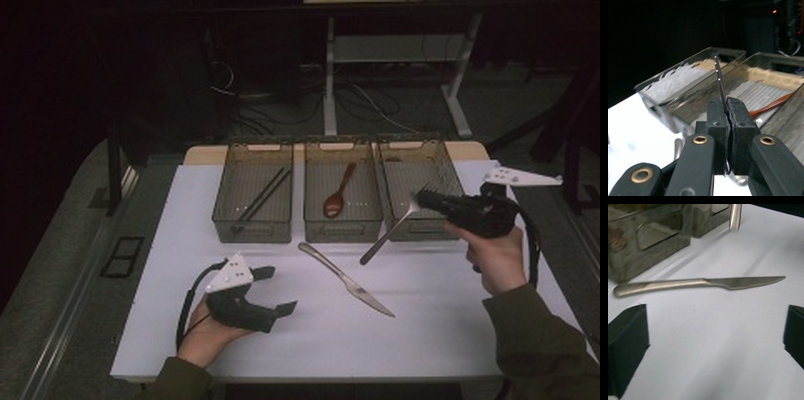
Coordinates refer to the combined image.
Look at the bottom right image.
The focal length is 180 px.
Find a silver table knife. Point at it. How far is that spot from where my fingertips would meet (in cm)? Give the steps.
Where the fingertips would meet: pixel (716, 315), depth ≈ 11.4 cm
Silver table knife: pixel (699, 282), depth ≈ 22.8 cm
Ahead = object depth - fingertip depth = 22.8 - 11.4 = 11.4 cm
Right of the fingertips ≈ -1.1 cm
Down from the fingertips ≈ -3.3 cm
Straight-line distance = √(ahead² + right² + down²) = √(11.4² + (-1.1)² + (-3.3)²) = 11.9 cm
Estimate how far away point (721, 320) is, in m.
0.195
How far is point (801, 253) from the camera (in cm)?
32.6
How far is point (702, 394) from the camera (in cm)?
13.8
